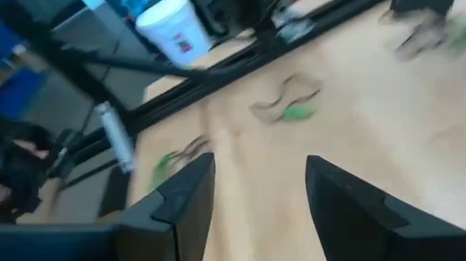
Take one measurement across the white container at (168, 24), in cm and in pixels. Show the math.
Real size ≈ 39.3 cm
Edges: (156, 45), (197, 18)
Size in pixels = √((197 − 156)² + (45 − 18)²) = 49 px
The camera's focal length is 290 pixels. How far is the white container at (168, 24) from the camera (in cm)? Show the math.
Depth = focal length × real size / size in pixels = 290 × 39.3 / 49 = 232.6 cm
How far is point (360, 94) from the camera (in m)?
0.436
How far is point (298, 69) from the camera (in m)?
0.546
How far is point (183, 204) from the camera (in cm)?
6.6
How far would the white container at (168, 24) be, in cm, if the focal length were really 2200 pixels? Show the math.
Depth = focal length × real size / size in pixels = 2200 × 39.3 / 49 = 1764.5 cm
